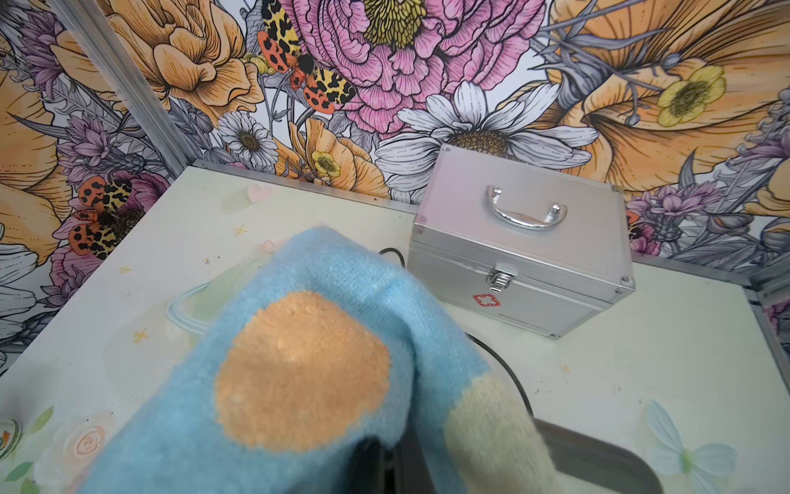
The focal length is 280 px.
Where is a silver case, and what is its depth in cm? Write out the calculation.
Location: (566, 263)
Edge pixels: (416, 217), (632, 275)
Span in pixels = sqrt((632 - 416)**2 + (275 - 217)**2) = 224 px
Actual span ~ 25.5 cm
Distance = focal length * actual span / span in pixels = 280 * 25.5 / 224 = 31.9 cm
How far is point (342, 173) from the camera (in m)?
0.574
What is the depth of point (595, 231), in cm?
34.2
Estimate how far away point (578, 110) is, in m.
0.383
